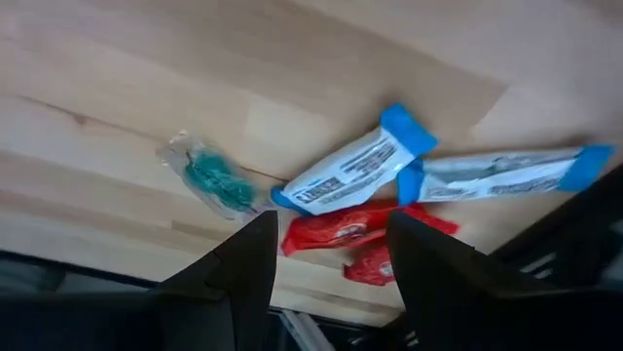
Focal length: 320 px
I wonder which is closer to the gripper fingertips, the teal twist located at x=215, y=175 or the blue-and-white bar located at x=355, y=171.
the blue-and-white bar
